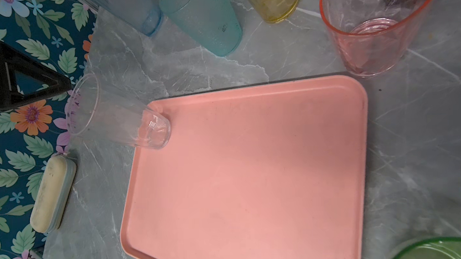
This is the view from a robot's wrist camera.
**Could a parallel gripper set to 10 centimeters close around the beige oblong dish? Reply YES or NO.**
YES

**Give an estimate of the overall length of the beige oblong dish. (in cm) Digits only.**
18.5

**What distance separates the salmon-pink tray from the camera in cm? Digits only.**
29.6

